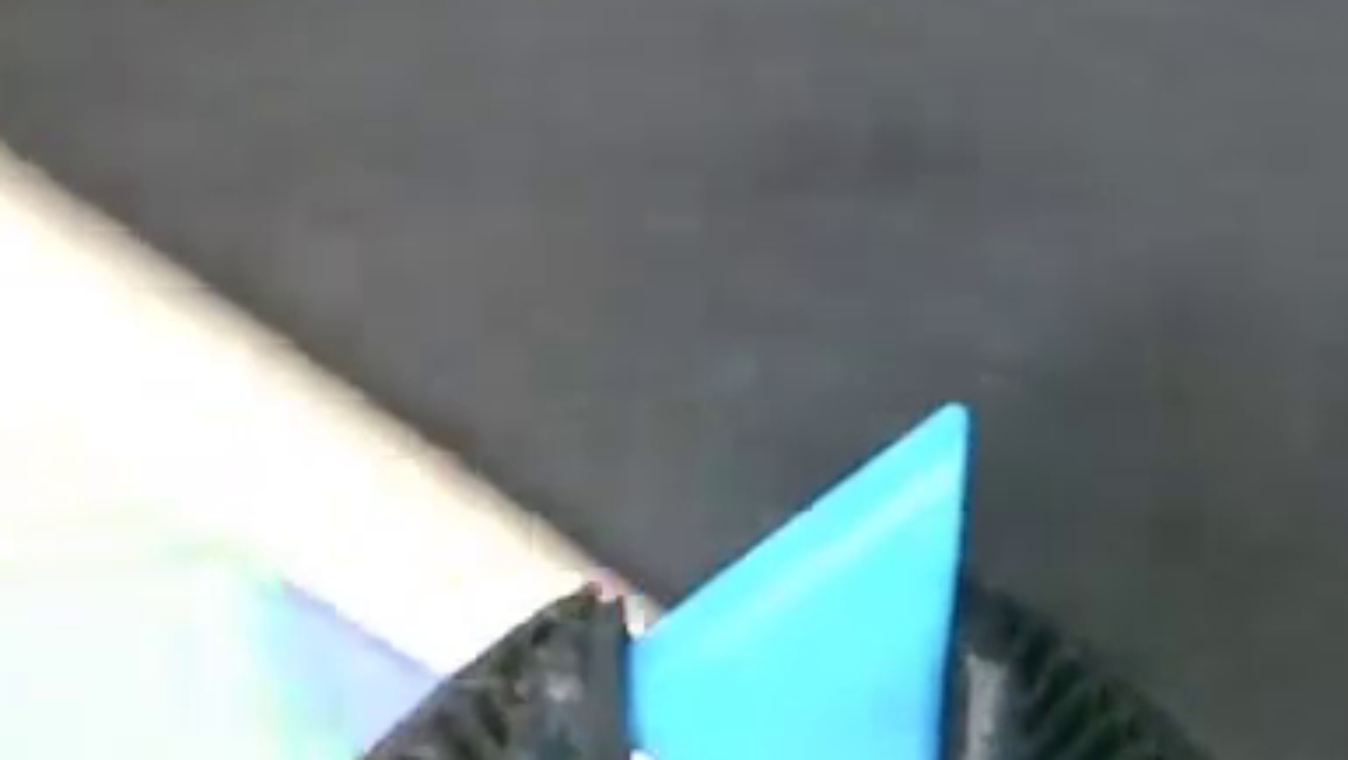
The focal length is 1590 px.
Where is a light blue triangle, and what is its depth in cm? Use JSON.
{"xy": [786, 691], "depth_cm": 12.7}
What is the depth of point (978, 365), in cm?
13.9
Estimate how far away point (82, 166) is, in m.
0.134
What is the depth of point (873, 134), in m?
0.131
